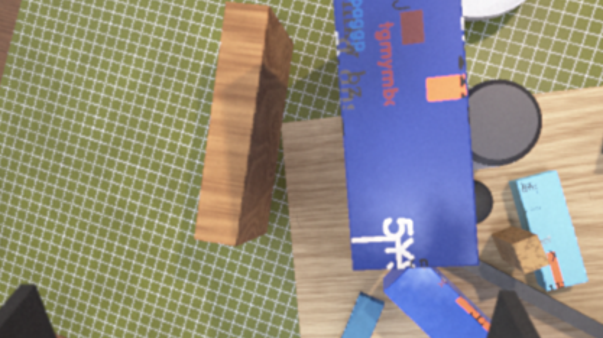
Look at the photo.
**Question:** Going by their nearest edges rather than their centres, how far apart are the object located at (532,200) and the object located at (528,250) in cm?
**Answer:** 0.4

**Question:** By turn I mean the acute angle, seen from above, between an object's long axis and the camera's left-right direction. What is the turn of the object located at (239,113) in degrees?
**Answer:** 82

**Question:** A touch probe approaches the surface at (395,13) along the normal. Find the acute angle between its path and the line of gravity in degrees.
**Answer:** 0

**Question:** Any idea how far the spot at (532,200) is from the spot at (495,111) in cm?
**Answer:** 13.5

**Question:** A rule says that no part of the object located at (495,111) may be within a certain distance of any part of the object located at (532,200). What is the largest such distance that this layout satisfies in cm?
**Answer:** 2.7

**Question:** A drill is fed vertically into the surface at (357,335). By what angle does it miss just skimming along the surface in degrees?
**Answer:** 90

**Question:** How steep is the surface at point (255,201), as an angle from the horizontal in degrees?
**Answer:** 90

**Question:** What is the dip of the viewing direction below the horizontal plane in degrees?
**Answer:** 79

